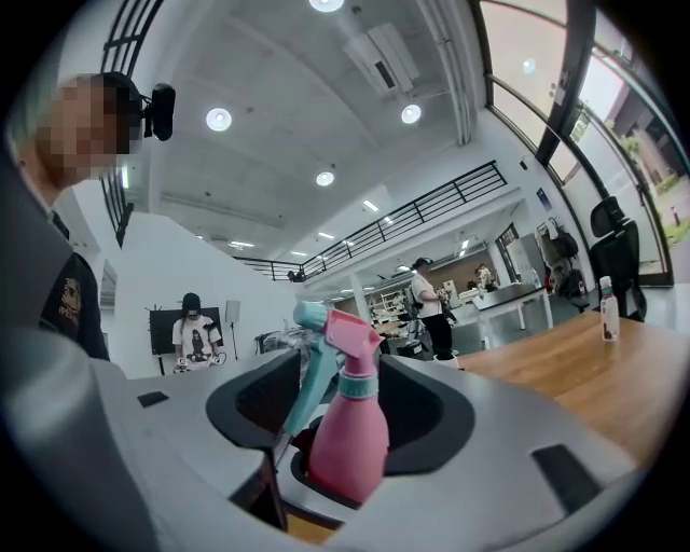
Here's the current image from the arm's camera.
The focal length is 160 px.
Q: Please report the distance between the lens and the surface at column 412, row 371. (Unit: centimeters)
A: 7.1 cm.
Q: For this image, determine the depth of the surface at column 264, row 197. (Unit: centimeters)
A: 409.1 cm.
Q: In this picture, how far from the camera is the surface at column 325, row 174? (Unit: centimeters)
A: 381.1 cm.
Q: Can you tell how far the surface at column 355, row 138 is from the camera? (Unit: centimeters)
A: 317.7 cm.
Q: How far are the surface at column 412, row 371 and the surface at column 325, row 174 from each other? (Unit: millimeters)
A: 4575 mm.
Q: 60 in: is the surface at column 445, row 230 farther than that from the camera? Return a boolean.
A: True
